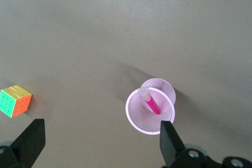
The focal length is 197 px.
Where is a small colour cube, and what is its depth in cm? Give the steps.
Location: (14, 101)
Edges: (0, 92), (27, 109)
Size in pixels = sqrt((27 - 0)**2 + (109 - 92)**2) = 32 px
Physical size ~ 9.0 cm
Distance = focal length * physical size / size in pixels = 197 * 9.0 / 32 = 55.4 cm
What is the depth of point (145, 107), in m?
0.45
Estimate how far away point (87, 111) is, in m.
0.51
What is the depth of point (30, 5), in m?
0.54
